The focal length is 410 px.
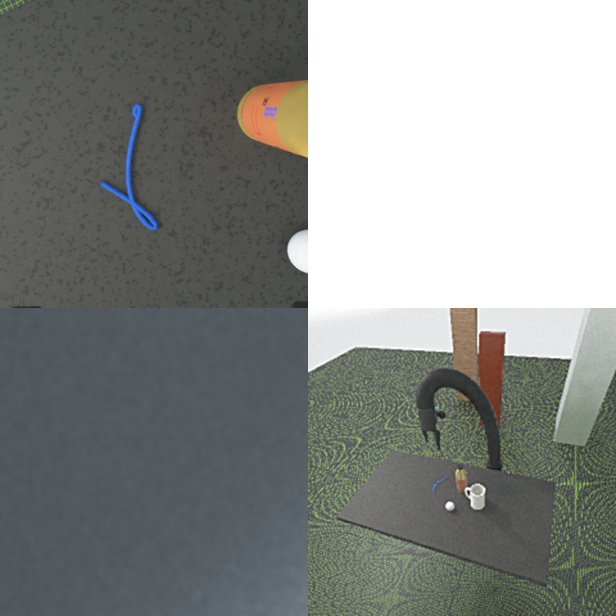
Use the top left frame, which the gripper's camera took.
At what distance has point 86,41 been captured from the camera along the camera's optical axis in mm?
377

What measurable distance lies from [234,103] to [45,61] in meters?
0.181

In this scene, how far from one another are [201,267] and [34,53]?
26.3cm

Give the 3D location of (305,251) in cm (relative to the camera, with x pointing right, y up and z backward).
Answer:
(13.6, -8.8, -37.8)

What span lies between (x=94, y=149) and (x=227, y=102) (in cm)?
13.3

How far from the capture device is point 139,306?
414 mm

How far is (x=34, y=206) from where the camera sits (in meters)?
0.395

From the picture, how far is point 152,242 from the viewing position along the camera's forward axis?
0.406 m

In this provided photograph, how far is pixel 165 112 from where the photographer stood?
0.390 meters

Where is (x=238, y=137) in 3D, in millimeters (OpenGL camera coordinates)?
(80, 16, -397)

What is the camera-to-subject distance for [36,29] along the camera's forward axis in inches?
14.66

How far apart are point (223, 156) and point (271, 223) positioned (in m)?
0.082

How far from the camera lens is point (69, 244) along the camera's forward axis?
0.402 m

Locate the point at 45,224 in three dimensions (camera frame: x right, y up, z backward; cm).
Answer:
(-10.7, -7.0, -39.8)

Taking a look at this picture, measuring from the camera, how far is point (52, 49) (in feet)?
1.233

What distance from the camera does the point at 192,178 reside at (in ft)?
1.312
